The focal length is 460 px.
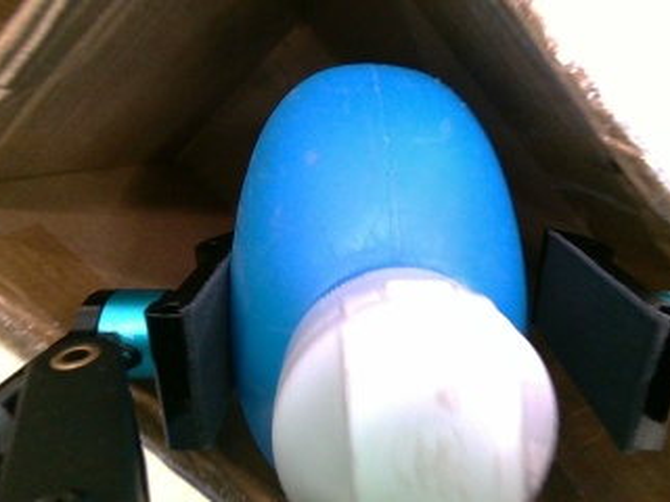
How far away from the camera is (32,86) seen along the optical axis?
81 millimetres

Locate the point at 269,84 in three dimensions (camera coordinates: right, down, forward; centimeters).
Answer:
(-3.1, -8.0, 21.9)

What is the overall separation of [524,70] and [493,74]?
16mm

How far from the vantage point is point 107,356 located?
66mm

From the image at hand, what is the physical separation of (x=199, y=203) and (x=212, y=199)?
21 mm

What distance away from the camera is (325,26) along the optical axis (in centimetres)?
20.9

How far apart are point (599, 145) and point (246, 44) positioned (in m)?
0.139

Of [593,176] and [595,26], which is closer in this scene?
[593,176]

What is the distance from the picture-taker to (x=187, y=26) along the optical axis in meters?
0.115

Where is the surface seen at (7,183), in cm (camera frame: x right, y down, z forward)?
(-7.1, -1.5, 10.1)

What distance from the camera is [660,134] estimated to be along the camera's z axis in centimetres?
23.5

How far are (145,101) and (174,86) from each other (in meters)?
0.015

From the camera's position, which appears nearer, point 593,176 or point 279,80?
point 593,176

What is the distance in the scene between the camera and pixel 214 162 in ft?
0.740

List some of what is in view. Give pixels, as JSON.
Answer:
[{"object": "white cap", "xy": [382, 272]}]

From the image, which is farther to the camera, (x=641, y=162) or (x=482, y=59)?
(x=482, y=59)

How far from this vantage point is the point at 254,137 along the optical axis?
0.224m

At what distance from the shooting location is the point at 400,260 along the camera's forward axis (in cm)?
7.6
